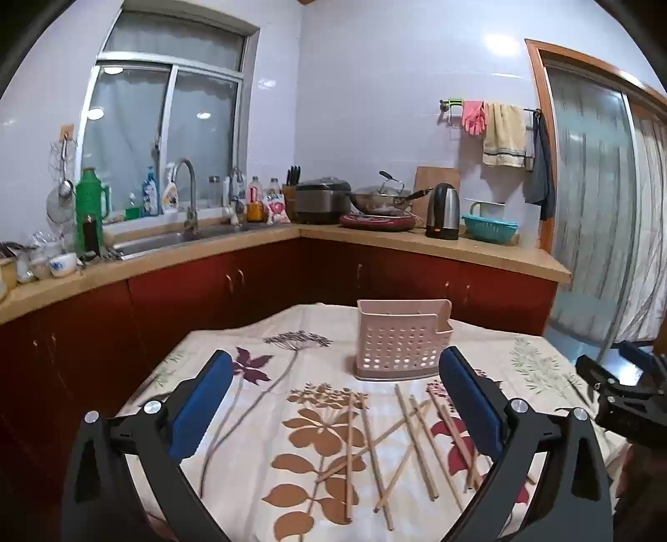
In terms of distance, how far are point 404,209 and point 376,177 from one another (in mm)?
404

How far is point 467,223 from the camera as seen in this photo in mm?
1039

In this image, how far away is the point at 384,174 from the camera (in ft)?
3.682

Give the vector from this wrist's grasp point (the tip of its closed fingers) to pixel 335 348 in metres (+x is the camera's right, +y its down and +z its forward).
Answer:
(0.001, 0.123, 0.452)

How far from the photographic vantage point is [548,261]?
0.718 meters

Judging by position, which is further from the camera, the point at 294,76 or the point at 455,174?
the point at 294,76

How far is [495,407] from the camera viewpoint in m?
0.068

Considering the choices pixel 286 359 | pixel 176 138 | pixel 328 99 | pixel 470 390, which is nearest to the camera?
pixel 470 390

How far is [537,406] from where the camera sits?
1.107 feet

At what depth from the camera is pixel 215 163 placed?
1.423m

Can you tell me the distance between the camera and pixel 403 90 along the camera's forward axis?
1.202m

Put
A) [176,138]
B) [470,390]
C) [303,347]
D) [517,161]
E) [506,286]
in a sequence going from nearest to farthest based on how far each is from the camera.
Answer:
[470,390], [303,347], [506,286], [517,161], [176,138]

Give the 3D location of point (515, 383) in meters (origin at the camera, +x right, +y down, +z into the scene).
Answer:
(0.389, 0.222, 0.418)

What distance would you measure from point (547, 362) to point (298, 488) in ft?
2.075

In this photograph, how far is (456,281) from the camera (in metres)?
0.830

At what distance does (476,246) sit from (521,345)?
0.451 m

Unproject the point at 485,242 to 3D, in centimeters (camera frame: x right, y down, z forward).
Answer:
(68.1, -17.5, 101.3)

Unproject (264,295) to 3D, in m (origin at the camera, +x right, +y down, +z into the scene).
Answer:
(-0.301, 0.065, 1.060)

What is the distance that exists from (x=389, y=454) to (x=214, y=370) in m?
0.328

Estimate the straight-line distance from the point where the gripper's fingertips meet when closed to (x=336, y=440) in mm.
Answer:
289

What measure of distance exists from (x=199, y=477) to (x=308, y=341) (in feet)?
1.348

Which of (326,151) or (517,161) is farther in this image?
(326,151)

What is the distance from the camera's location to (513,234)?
0.941m

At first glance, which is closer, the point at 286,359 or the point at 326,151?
the point at 286,359

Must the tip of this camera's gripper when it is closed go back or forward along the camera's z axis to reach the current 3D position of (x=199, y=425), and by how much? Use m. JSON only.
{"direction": "back", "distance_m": 0.057}

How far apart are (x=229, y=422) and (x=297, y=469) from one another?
142 millimetres

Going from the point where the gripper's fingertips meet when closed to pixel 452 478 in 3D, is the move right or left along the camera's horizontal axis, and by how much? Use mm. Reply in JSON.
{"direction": "right", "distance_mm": 163}
